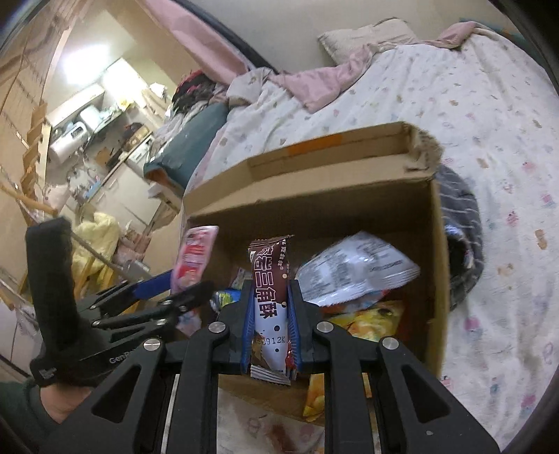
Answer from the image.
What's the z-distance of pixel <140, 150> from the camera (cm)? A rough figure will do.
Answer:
About 228 cm from the camera.
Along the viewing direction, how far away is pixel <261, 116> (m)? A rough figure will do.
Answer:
Roughly 0.58 m from the viewpoint.
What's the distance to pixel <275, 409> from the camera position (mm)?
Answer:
The camera is 127 mm from pixel <275, 409>.
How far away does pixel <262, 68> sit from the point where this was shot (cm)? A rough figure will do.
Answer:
I'd say 74 cm.
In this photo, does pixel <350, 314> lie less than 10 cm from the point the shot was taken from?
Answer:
nope
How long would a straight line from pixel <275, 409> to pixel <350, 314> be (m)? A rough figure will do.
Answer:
My estimate is 0.10 m.
